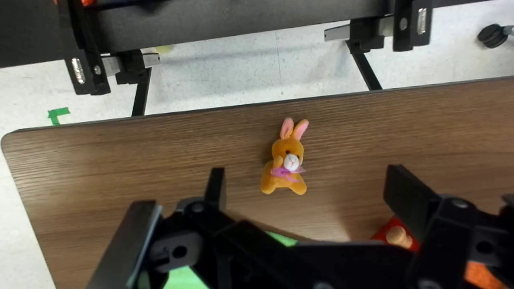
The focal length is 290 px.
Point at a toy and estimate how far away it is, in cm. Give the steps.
Position in the image: (282, 169)
Endpoints: (283, 187), (285, 119)
Size in the image = sqrt((285 - 283)**2 + (187 - 119)**2) = 68 px
Physical size ~ 7.2 cm
Distance = focal length * physical size / size in the image = 290 * 7.2 / 68 = 30.7 cm
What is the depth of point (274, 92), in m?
1.023
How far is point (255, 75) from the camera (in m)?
1.004
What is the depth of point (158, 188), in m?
0.336
